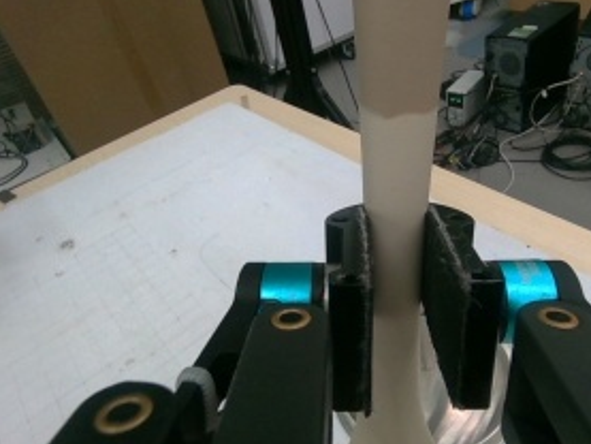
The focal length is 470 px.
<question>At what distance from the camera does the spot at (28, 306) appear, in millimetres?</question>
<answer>536 mm from the camera.</answer>
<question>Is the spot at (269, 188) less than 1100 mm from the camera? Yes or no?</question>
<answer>Yes.</answer>
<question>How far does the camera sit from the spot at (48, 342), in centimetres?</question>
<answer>48.3 cm or so.</answer>
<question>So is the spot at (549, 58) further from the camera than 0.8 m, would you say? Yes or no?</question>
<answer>Yes.</answer>
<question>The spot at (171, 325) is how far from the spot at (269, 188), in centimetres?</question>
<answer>About 21.8 cm apart.</answer>
